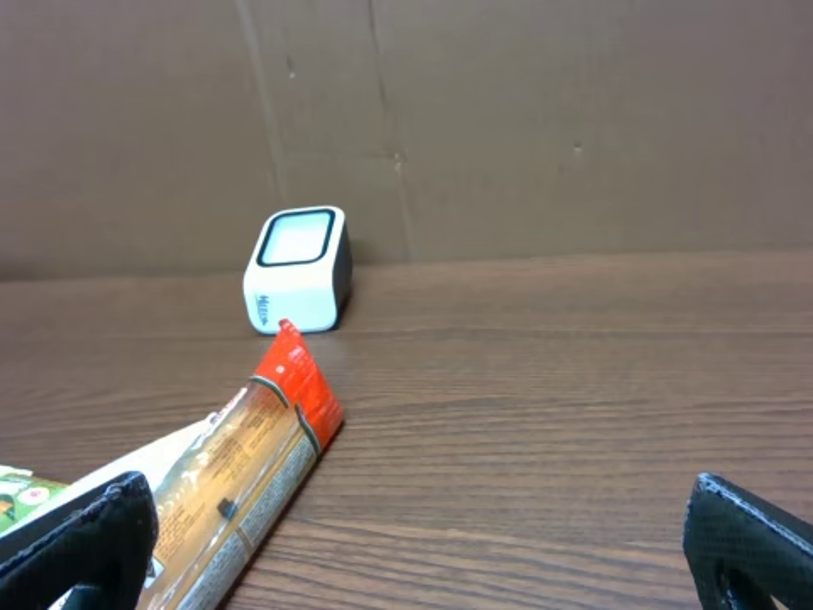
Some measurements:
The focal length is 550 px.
fingertips—the long packet at (236, 476) distance? I need it in centimeters. Format: JSON

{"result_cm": 24.0}

fingertips—the green packet at (21, 492) distance? I need it in centimeters. Format: JSON

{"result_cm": 33.9}

